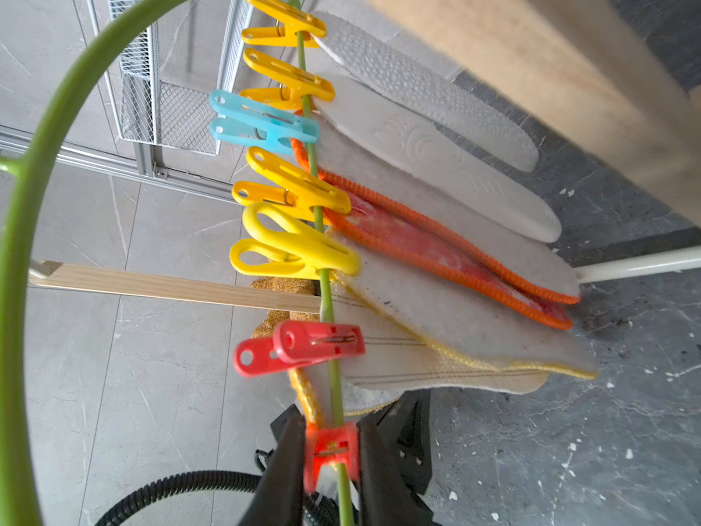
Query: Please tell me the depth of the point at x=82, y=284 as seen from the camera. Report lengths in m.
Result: approx. 0.331 metres
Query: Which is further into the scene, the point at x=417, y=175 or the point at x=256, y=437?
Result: the point at x=256, y=437
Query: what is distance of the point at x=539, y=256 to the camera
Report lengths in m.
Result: approx. 0.241 metres
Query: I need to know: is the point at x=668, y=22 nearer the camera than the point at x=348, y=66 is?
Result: no
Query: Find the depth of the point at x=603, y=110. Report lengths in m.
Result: approx. 0.066 metres
